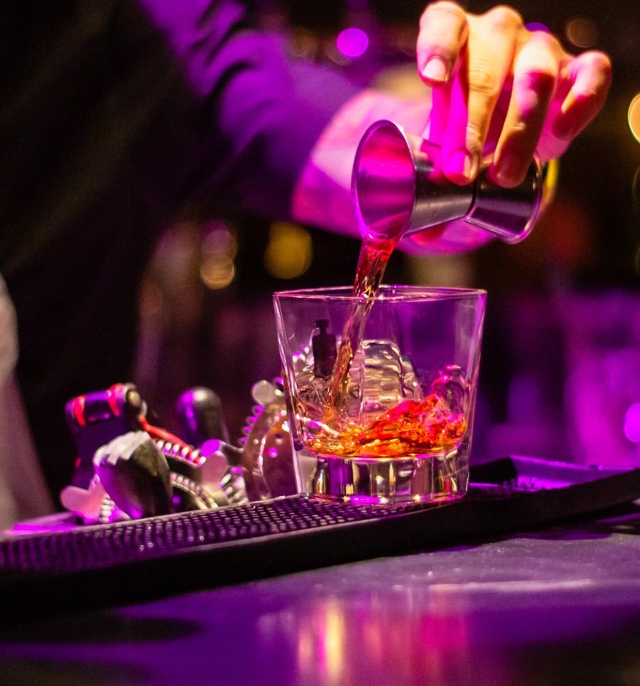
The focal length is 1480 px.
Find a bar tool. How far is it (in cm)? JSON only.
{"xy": [430, 196], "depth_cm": 60.9}
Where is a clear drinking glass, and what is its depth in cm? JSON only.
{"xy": [380, 390], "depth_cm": 60.2}
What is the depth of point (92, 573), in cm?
50.0
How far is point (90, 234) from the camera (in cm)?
89.8
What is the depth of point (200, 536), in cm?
52.9
